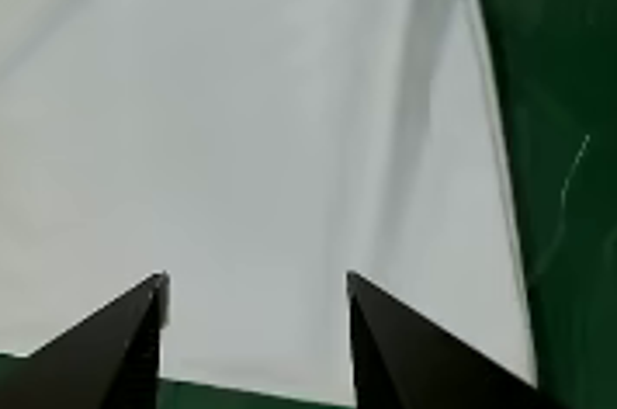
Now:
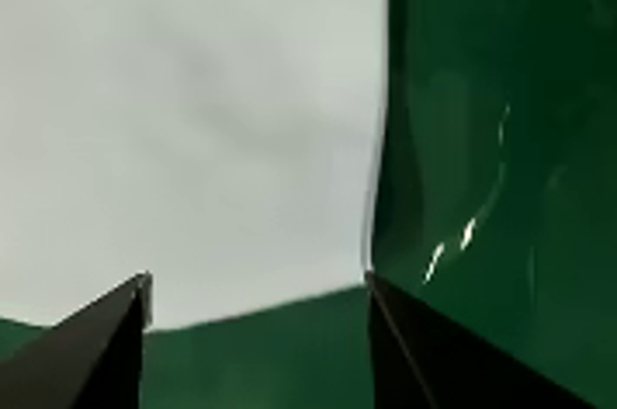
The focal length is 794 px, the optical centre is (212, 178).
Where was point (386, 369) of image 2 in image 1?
on the gripper
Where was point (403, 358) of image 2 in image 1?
on the gripper
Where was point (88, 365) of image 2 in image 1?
on the gripper
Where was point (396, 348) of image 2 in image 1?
on the gripper
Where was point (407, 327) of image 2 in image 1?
on the gripper
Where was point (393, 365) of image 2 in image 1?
on the gripper
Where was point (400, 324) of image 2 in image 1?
on the gripper
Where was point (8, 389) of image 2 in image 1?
on the gripper
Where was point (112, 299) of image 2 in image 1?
on the gripper
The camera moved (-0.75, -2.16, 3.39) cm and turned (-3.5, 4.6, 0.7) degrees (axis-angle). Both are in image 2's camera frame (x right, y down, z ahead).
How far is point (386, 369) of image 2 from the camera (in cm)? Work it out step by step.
In image 1: it moves with the camera, so can't triangulate
Estimated depth ≈ 15.8 cm
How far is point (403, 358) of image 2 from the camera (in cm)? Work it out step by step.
In image 1: it moves with the camera, so can't triangulate
Estimated depth ≈ 14.3 cm
